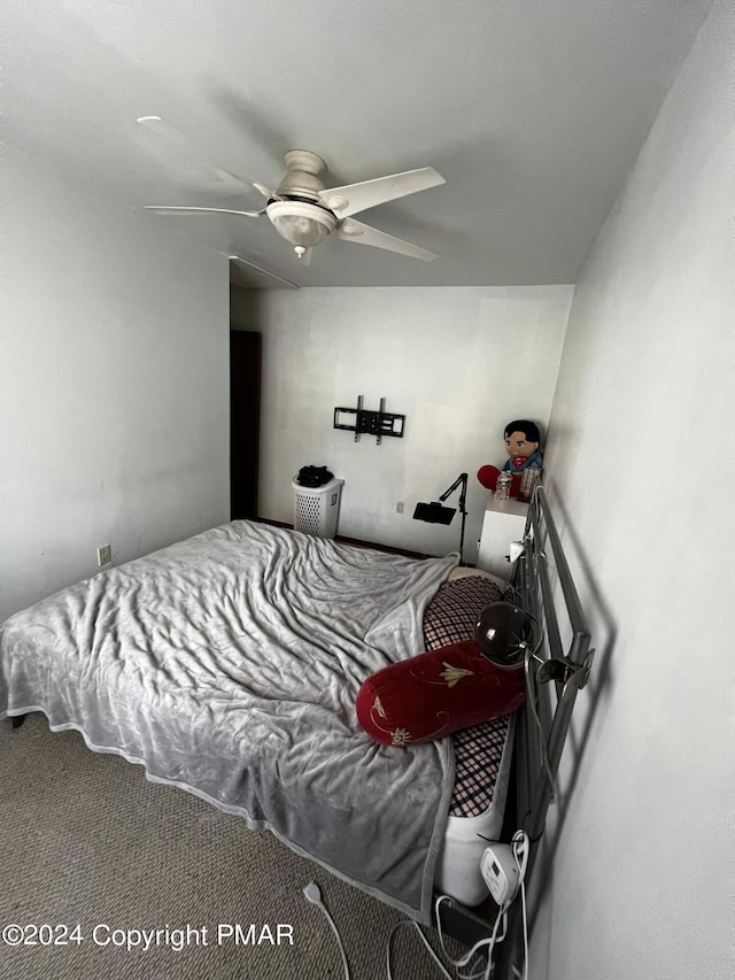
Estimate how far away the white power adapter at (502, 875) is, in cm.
85.5
